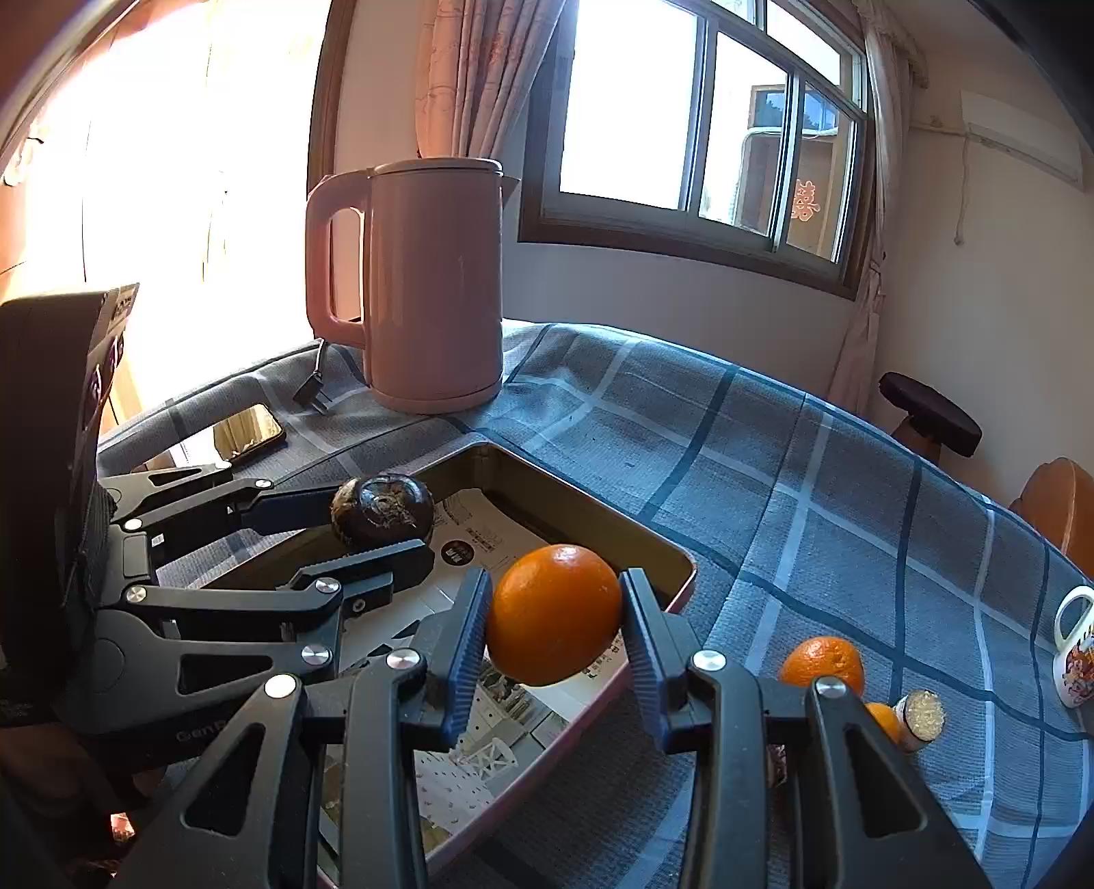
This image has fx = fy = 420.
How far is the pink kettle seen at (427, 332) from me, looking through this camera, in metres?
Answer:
Estimated at 0.342 metres.
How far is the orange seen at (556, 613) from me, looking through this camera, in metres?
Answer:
Estimated at 0.099 metres.
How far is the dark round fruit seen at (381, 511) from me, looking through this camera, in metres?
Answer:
Estimated at 0.148 metres.
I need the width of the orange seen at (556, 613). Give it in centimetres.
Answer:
3.3 centimetres, roughly.
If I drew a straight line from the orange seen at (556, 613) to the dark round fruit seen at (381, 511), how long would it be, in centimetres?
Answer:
Best guess: 8.3 centimetres.
